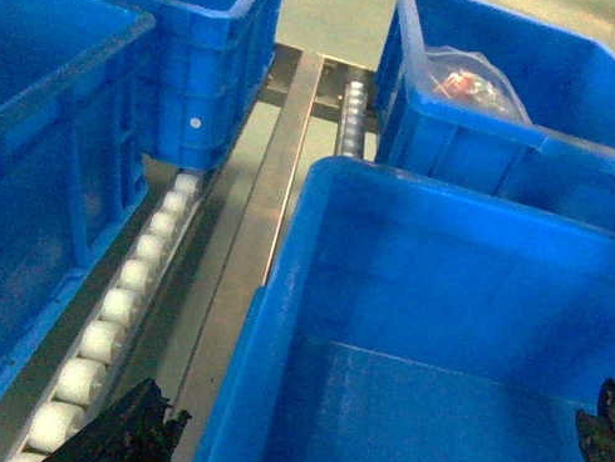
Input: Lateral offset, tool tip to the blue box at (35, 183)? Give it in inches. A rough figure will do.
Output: left by 7 in
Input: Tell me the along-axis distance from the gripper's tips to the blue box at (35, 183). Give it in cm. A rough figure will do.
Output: ~22 cm
